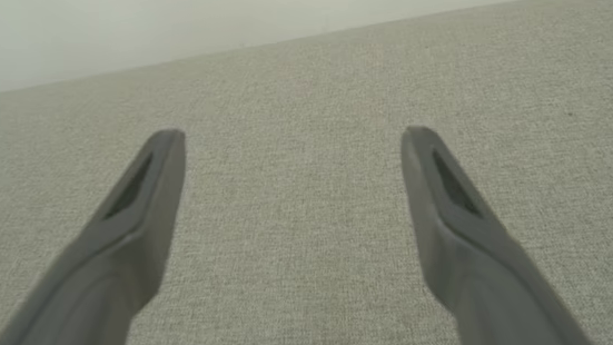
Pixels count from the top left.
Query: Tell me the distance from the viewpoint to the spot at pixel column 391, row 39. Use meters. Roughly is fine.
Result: 0.39
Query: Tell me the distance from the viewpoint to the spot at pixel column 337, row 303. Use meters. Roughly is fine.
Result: 0.23
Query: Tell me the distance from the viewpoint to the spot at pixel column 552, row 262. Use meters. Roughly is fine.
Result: 0.22
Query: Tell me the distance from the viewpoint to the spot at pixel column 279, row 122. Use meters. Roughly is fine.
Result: 0.33
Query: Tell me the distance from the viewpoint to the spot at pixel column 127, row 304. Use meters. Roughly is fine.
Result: 0.08
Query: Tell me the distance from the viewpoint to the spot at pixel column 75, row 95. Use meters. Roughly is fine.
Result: 0.44
